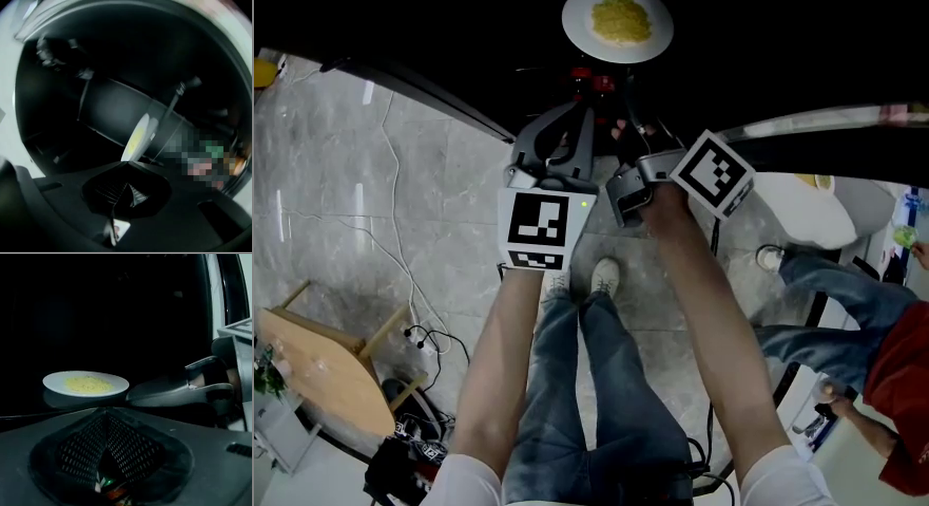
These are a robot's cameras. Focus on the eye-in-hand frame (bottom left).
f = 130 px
(1) Say the depth of the surface at [174, 401].
Solution: Close to 0.117 meters.
(2) Compute the norm of the vector from the surface at [205, 293] to the surface at [154, 394].
Solution: Straight line: 0.214 meters.
(3) In three-dimensional space, how far apart are the surface at [151, 401] and the surface at [222, 406]?
Solution: About 0.060 meters.
(4) What's the 3D distance the surface at [174, 401] to the surface at [121, 465]?
Solution: About 0.066 meters.
(5) Would the surface at [154, 394] be more than 0.067 meters from the camera in this shot? Reply YES or NO.
Solution: YES
(6) At what distance from the camera does the surface at [151, 401] appear?
Solution: 0.128 meters or so.
(7) Which is at less depth: the surface at [205, 293] or the surface at [121, 465]?
Solution: That would be the surface at [121, 465].
(8) Report the depth value at the surface at [214, 350].
Solution: 0.115 meters, roughly.
